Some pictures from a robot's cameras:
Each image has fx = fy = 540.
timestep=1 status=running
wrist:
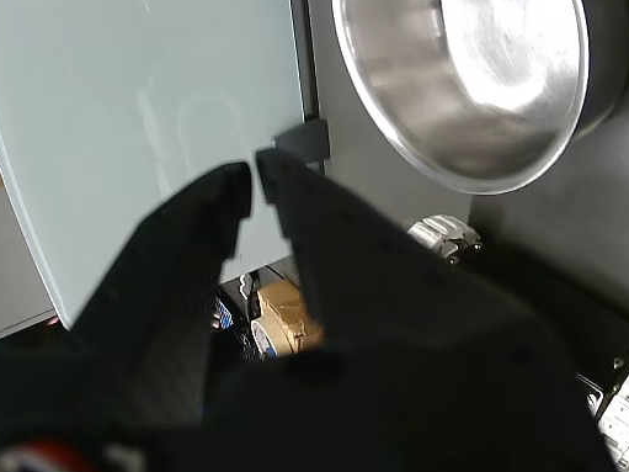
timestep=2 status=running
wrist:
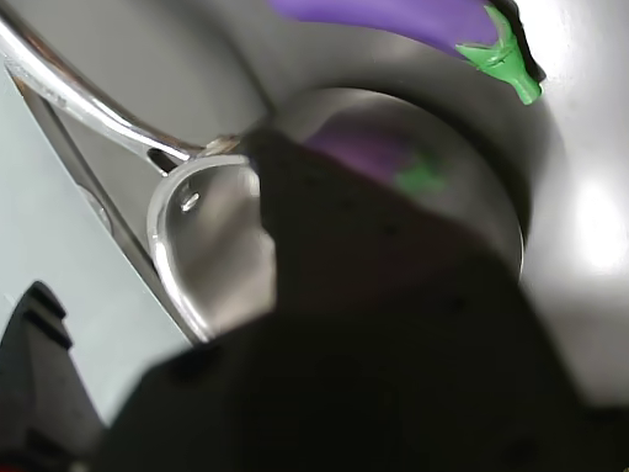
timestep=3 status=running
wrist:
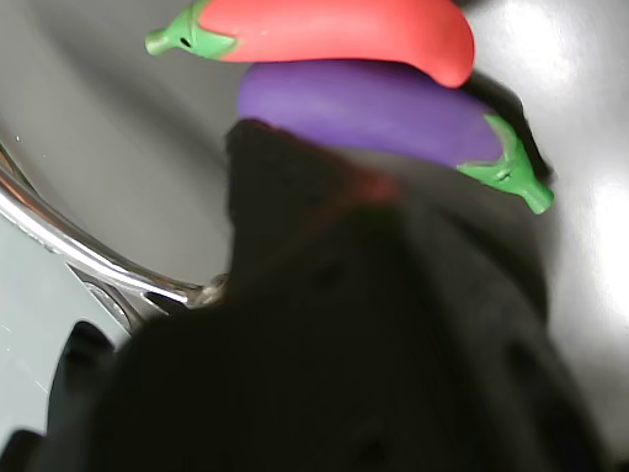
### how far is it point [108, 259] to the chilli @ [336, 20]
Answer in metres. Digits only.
0.166

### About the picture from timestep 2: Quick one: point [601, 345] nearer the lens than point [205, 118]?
yep

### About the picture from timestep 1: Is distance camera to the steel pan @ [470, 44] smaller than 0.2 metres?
nope

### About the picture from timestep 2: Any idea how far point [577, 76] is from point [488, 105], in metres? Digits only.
0.054

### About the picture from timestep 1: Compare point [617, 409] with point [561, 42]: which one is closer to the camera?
point [617, 409]

